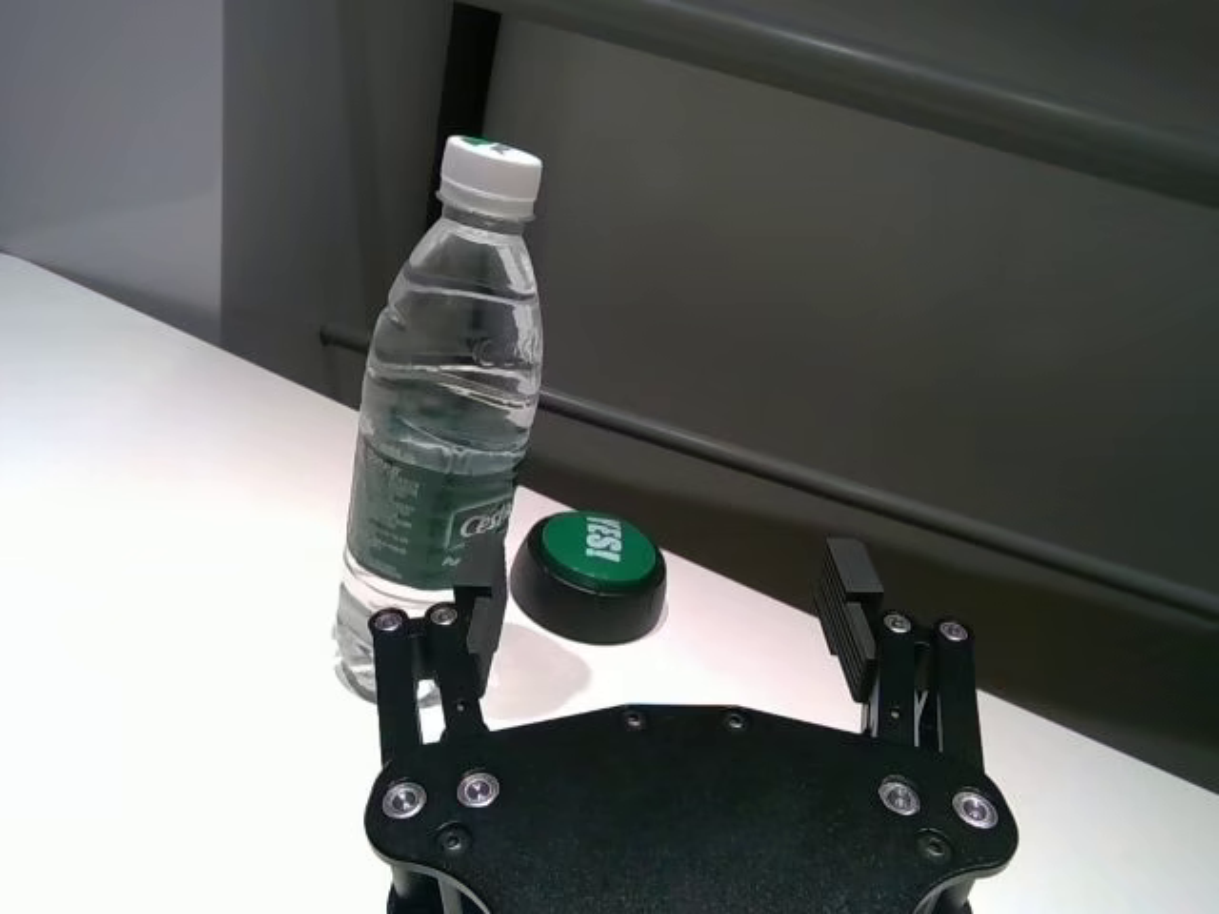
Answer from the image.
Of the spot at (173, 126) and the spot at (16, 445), the spot at (16, 445) is lower.
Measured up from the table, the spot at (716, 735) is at 17.5 cm.
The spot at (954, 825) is 17.9 cm above the table.
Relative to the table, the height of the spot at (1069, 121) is 32.3 cm.
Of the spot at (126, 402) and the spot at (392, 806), the spot at (126, 402) is lower.
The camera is 25.0 cm above the table.
